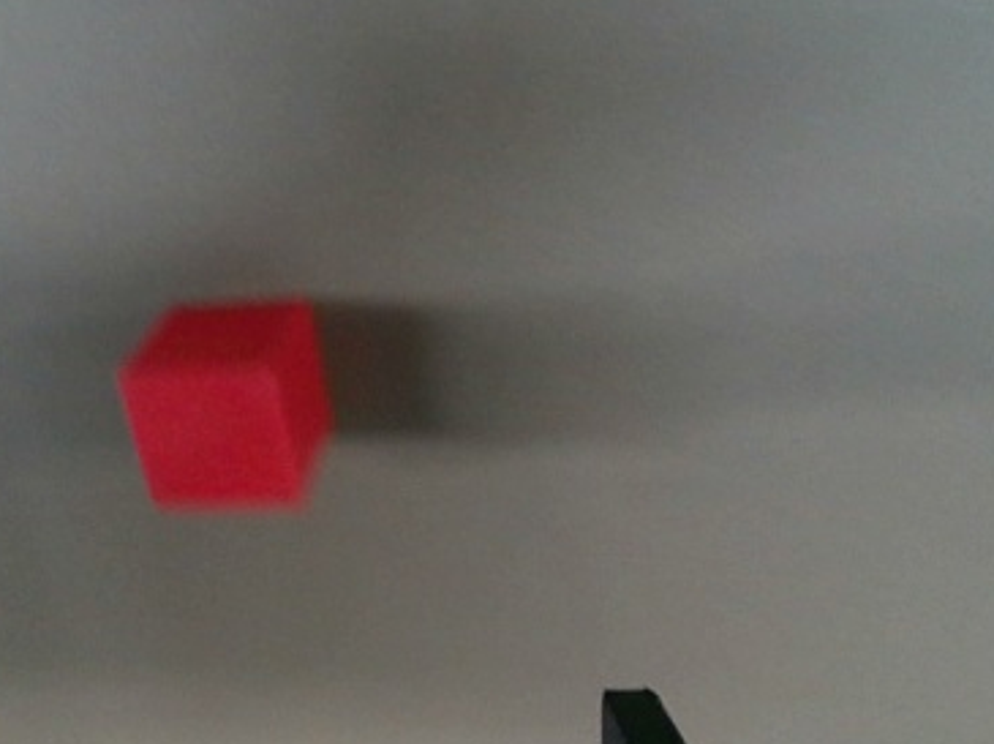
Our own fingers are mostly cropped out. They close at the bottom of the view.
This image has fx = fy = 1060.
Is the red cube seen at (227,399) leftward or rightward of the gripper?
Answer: Looks like left.
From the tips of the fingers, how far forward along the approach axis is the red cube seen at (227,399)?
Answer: 2.6 inches ahead.
